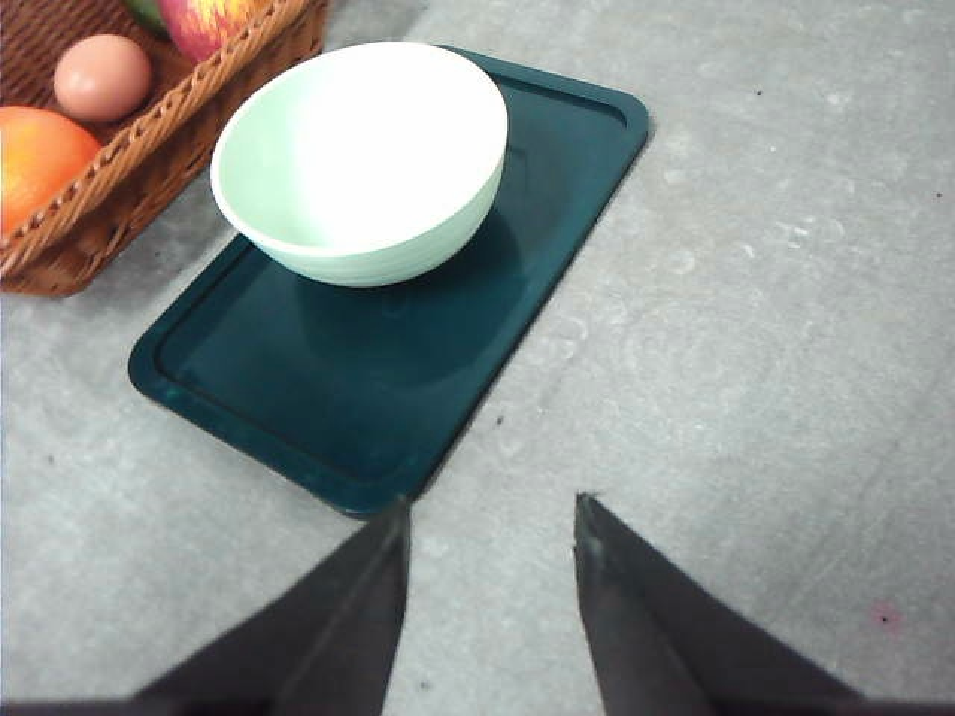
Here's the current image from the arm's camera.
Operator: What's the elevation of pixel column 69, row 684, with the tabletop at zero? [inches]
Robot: 0
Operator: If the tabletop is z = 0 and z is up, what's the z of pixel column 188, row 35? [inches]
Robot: 2
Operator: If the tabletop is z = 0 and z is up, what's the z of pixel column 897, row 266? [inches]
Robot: 0
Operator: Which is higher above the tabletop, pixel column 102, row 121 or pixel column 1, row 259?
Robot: pixel column 1, row 259
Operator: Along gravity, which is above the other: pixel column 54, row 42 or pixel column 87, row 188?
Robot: pixel column 87, row 188
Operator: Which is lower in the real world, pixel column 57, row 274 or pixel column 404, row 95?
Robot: pixel column 57, row 274
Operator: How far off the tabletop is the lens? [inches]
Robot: 10
